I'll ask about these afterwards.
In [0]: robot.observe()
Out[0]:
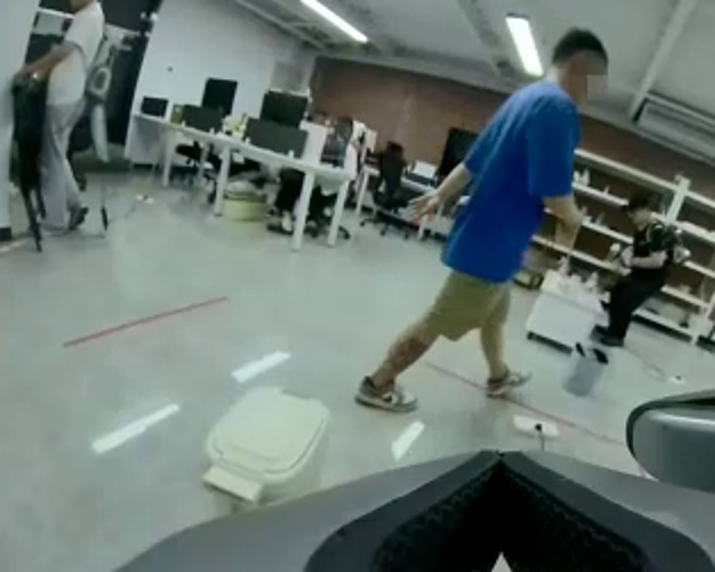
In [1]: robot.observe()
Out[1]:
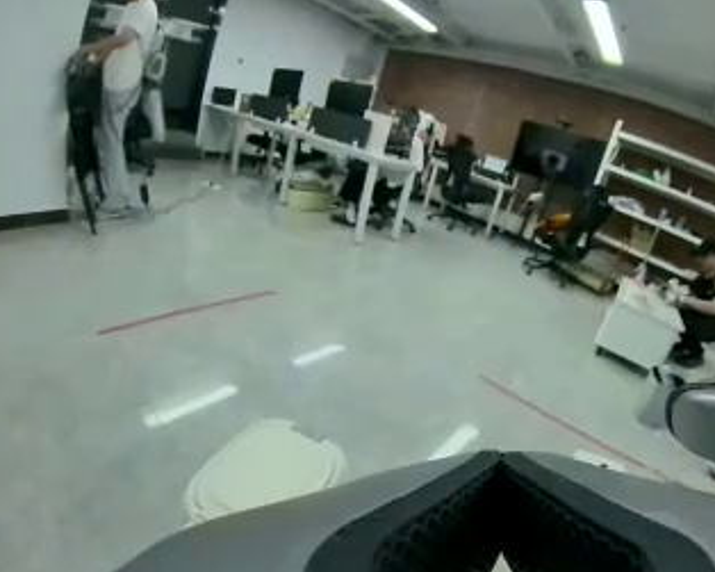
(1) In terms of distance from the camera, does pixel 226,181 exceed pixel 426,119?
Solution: Yes.
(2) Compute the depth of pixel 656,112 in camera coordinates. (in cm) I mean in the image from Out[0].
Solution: 277cm.
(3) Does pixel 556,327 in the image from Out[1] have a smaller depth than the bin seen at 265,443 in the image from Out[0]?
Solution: No.
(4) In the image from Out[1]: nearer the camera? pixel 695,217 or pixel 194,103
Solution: Pixel 695,217.
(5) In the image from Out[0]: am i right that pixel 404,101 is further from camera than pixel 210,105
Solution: Yes.
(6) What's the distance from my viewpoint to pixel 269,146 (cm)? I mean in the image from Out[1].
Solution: 474cm.
